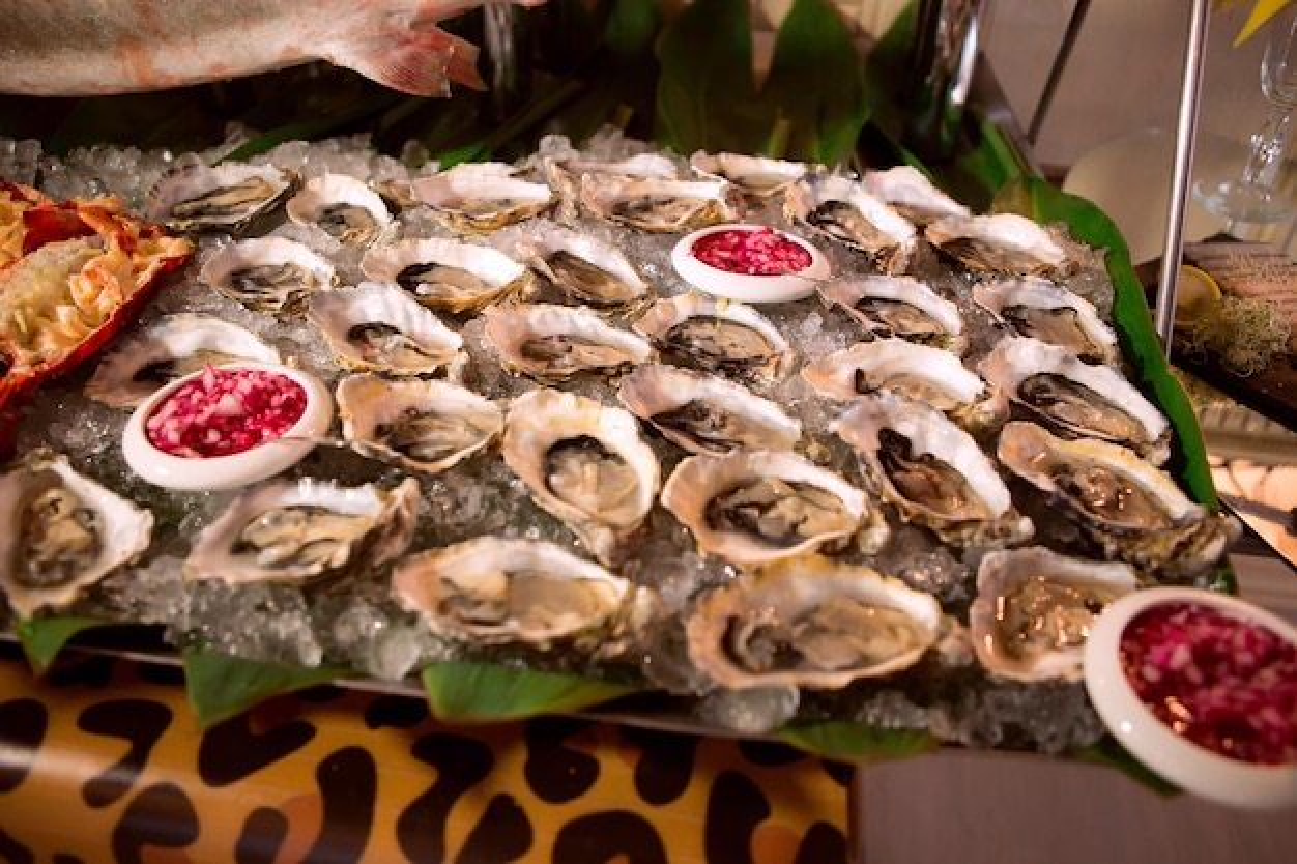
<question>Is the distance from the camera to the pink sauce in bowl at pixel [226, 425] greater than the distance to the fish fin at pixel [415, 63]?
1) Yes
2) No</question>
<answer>2)</answer>
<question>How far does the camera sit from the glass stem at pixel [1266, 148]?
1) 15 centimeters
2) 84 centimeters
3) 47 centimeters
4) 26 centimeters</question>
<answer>2)</answer>
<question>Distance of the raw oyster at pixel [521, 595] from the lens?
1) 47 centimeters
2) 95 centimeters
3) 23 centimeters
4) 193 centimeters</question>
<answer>1)</answer>
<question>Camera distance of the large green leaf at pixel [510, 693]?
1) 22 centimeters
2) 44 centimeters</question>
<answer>2)</answer>
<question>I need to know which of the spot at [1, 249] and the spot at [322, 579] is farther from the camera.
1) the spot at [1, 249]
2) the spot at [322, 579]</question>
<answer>1)</answer>
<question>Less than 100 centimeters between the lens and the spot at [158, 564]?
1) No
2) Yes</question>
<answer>2)</answer>
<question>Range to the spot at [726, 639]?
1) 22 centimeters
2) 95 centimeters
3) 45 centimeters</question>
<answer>3)</answer>
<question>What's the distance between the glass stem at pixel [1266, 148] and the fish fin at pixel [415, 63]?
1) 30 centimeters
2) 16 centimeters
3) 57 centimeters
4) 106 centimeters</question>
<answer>3)</answer>
